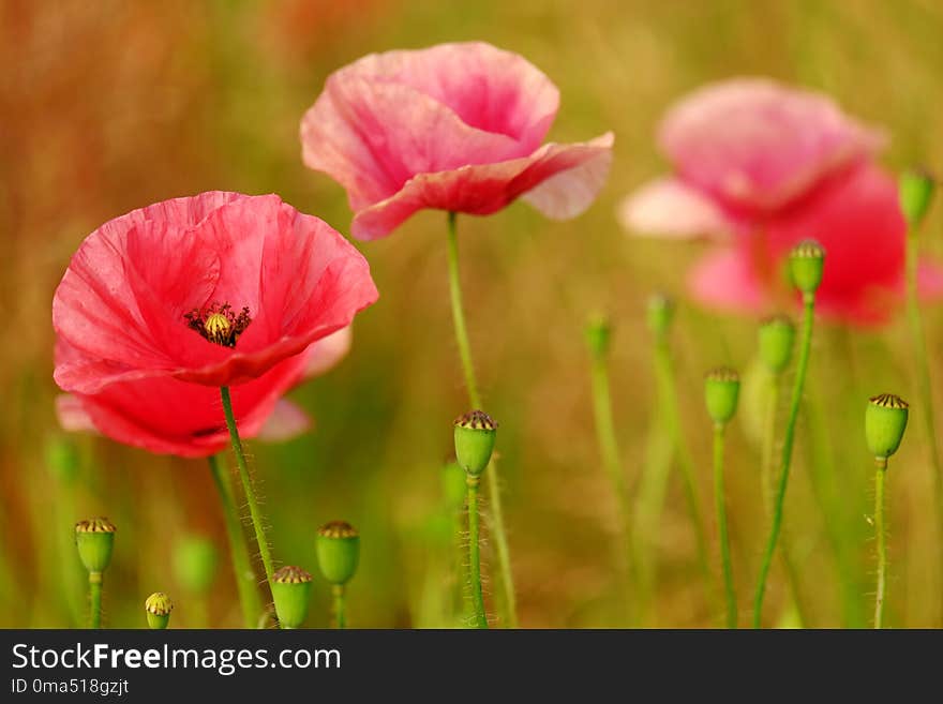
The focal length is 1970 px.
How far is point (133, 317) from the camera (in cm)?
43.7
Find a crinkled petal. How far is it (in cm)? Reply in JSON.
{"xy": [495, 186], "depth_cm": 47.7}
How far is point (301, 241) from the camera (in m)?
0.446
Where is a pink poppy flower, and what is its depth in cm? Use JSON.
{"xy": [200, 317], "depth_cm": 46.0}
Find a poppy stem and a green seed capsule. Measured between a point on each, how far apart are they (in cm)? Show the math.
Poppy stem: pixel (477, 402), depth ≈ 49.3 cm
Green seed capsule: pixel (475, 440), depth ≈ 43.7 cm
Offset across the image ≈ 0.7 cm
Depth offset = 49.3 − 43.7 = 5.6 cm
Distance = √(offset across the image² + depth offset²) = √(0.7² + 5.6²) = 5.6 cm
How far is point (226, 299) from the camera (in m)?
0.464
